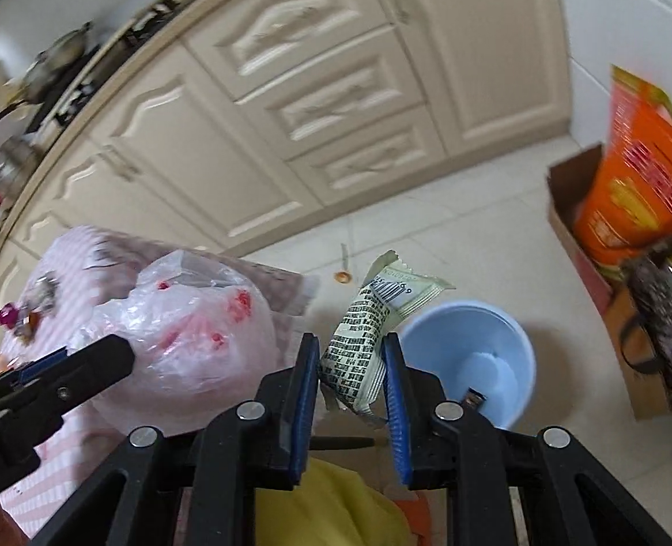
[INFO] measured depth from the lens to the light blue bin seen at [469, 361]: 745 millimetres
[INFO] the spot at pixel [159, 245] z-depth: 397 millimetres
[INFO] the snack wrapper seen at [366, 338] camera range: 116 millimetres
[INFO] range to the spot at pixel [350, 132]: 855 millimetres
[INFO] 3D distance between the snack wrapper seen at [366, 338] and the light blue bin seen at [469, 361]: 715 millimetres
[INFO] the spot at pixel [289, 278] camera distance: 531 millimetres
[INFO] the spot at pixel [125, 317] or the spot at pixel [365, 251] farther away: The spot at pixel [365, 251]
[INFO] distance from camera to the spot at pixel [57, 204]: 936 millimetres
